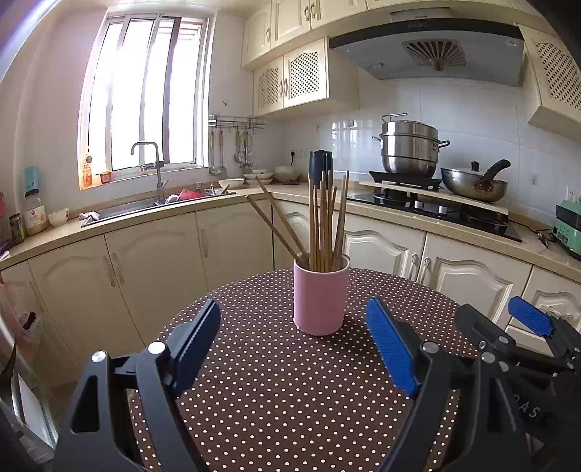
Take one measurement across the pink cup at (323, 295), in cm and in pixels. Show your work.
True size ≈ 7.7 cm
Edges: (294, 295), (346, 295)
Size in the image = 346 − 294 = 52 px
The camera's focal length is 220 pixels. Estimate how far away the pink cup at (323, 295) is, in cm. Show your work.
Distance from the camera = focal length × true size / size in the image = 220 × 7.7 / 52 = 32.6 cm
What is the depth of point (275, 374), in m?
0.26
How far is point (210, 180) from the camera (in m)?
1.50
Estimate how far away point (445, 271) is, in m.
0.63
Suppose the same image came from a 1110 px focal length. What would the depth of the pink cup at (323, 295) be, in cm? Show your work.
Distance from the camera = focal length × true size / size in the image = 1110 × 7.7 / 52 = 164.4 cm
